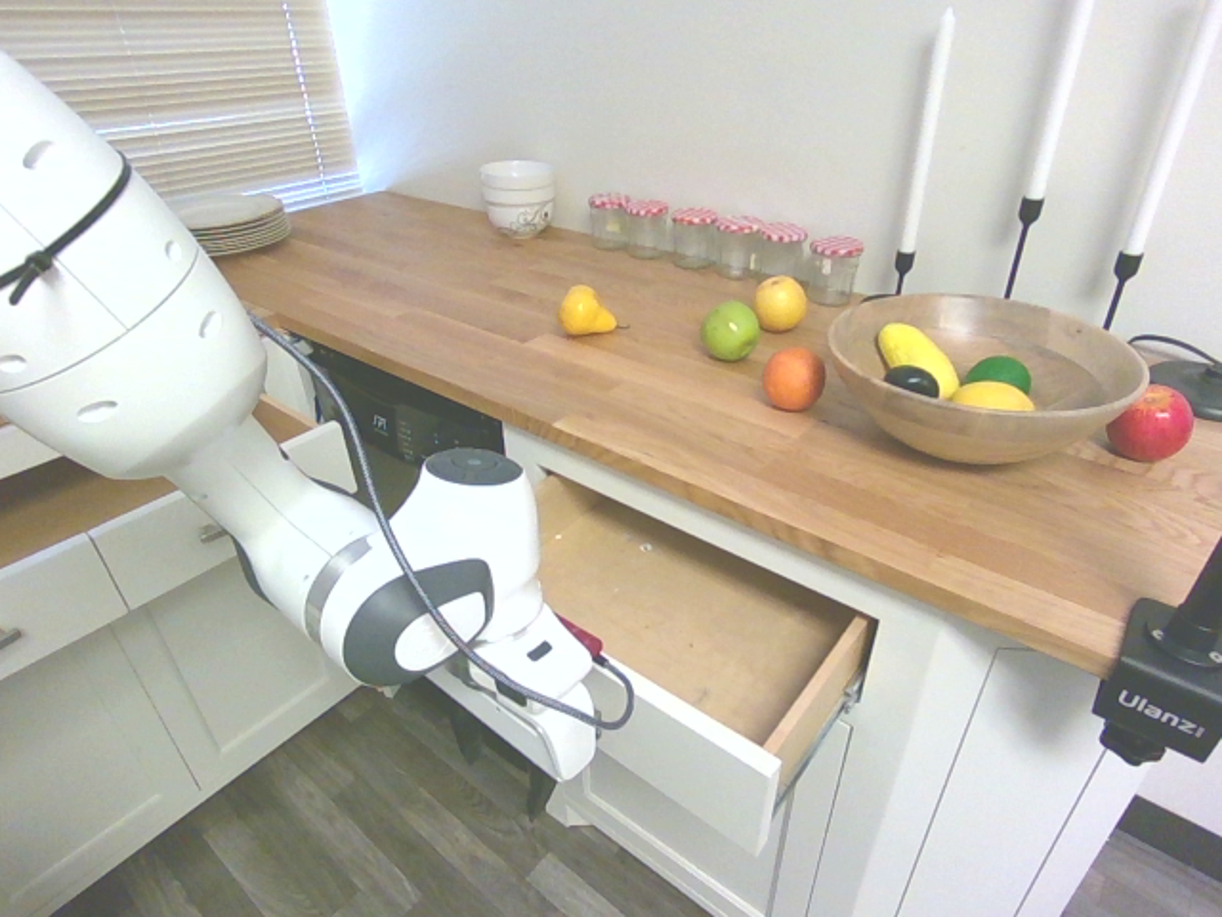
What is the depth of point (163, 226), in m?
0.307
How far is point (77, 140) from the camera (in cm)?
27.9
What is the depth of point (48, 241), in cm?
26.6
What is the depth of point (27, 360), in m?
0.279
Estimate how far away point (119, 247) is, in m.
0.285
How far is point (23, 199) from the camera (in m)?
0.259
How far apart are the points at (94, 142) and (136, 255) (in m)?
0.046
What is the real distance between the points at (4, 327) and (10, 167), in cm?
5.7
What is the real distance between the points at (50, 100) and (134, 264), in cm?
6.4
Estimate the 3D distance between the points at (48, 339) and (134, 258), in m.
0.043
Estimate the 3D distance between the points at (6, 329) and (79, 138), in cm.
7.8
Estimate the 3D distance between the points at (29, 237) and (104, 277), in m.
0.025
